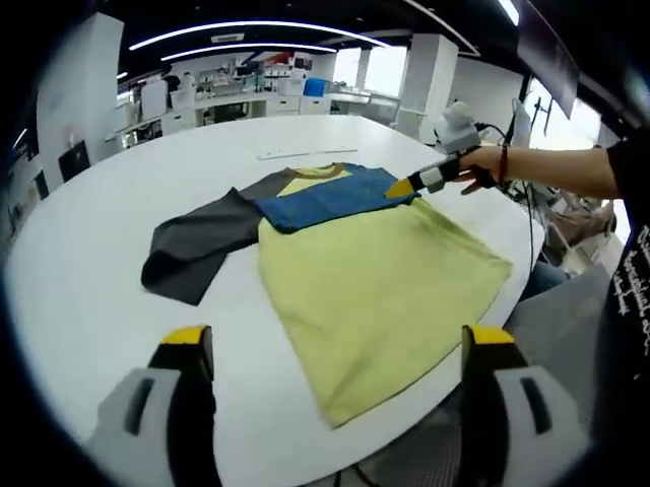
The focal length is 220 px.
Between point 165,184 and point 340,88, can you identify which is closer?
point 165,184

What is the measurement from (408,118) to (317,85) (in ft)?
5.98

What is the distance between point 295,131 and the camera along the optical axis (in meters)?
0.73

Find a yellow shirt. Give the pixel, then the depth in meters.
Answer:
(376, 274), 0.263 meters

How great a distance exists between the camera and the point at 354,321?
0.693ft

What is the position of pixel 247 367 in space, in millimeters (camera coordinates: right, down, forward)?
(-80, 119, 158)

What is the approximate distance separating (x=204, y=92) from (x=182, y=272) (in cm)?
514.2

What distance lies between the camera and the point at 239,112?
2576mm

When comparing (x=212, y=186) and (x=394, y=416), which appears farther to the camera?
(x=212, y=186)

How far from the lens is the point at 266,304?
0.21m

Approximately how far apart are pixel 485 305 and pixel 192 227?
1.469 ft

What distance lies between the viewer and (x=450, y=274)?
0.28 m

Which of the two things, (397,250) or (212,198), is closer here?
(397,250)

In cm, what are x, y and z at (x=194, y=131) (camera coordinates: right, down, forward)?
(-63.4, -48.3, 72.5)

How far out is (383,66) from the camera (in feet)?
14.38

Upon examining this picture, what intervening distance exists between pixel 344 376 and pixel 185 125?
2434 mm

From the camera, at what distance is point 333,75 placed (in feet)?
18.21

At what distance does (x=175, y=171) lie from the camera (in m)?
0.42
